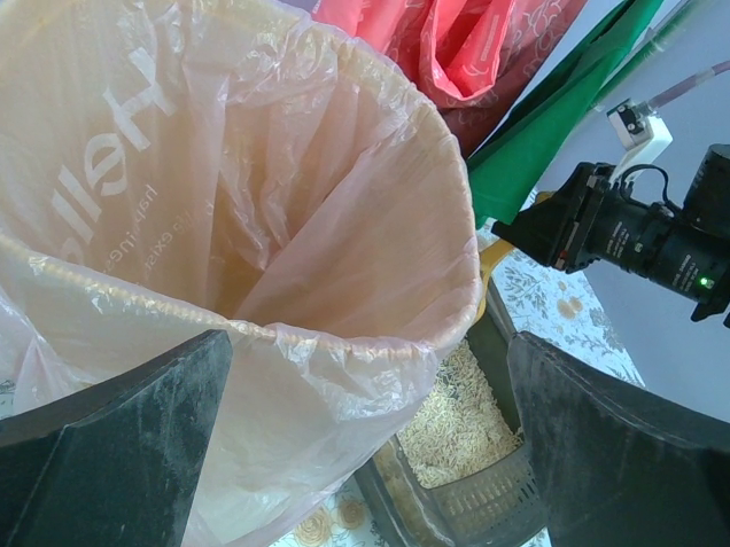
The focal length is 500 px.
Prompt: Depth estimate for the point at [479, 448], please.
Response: ~56.3 centimeters

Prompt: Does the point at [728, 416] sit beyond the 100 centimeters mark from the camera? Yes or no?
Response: No

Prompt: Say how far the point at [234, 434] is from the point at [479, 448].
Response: ~42.4 centimeters

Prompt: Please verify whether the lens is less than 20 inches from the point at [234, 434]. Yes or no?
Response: Yes

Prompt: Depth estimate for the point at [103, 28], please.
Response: ~28.9 centimeters

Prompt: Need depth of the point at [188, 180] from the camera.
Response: ~36.9 centimeters

